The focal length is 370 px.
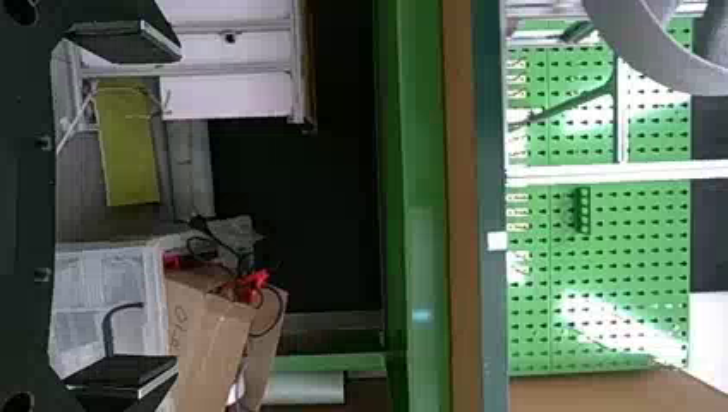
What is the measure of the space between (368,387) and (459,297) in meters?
0.99

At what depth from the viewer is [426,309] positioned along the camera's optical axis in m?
0.51

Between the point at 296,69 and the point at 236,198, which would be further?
the point at 236,198

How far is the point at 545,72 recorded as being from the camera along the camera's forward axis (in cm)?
125.0

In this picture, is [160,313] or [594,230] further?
[594,230]

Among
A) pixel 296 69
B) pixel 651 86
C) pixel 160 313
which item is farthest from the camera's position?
pixel 651 86

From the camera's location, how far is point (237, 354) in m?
0.70

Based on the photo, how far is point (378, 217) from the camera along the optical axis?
1.29 m

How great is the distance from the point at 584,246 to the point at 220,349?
1.20m

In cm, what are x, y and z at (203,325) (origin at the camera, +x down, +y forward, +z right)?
(22.0, 70.0, -30.8)

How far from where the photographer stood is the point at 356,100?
1281 millimetres

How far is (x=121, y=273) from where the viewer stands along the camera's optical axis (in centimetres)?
67.4

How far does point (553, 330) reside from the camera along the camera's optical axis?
1295mm

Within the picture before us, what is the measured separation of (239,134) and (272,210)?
0.28 metres

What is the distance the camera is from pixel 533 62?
4.093 feet

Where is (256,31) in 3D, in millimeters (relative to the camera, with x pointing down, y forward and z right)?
(-421, 873, -258)

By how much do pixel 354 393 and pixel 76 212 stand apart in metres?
0.98
